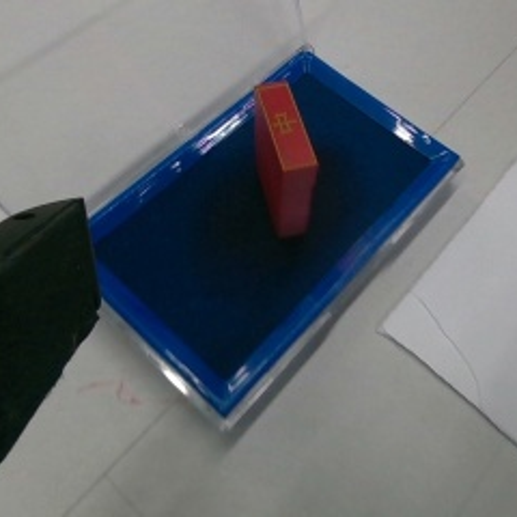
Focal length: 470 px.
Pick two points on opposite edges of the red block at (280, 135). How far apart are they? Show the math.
True size ~ 5.1 cm
Endpoints: (269, 82), (302, 234)
Size in pixels = sqrt((302 - 269)**2 + (234 - 82)**2) = 156 px
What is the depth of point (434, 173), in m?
0.18
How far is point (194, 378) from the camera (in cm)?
14.5
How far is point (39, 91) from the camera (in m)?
0.20
